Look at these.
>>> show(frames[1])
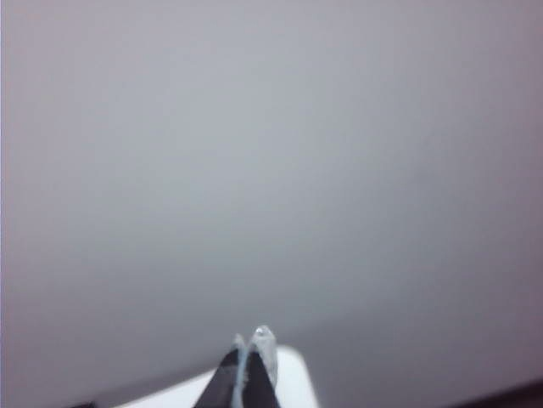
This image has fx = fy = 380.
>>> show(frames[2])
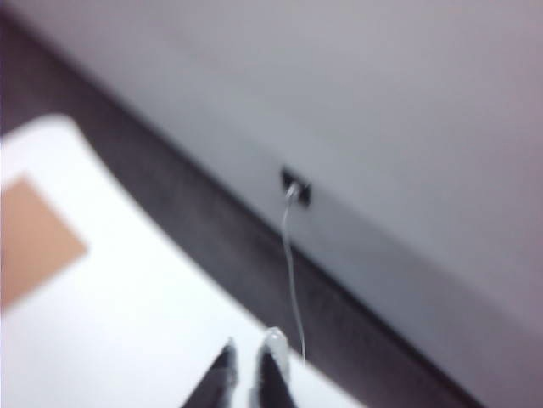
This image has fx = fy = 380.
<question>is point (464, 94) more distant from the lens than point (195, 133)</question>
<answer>no</answer>
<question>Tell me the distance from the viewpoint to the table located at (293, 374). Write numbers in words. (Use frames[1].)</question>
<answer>fifty centimetres</answer>
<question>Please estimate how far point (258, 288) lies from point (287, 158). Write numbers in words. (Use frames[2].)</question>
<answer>fifty centimetres</answer>
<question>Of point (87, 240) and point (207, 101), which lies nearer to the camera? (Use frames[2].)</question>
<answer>point (87, 240)</answer>
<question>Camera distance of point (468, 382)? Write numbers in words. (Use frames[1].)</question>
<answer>one hundred two centimetres</answer>
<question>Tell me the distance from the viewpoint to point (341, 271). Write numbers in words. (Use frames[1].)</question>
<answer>eighty-seven centimetres</answer>
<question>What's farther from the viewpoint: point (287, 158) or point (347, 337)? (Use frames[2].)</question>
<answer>point (347, 337)</answer>
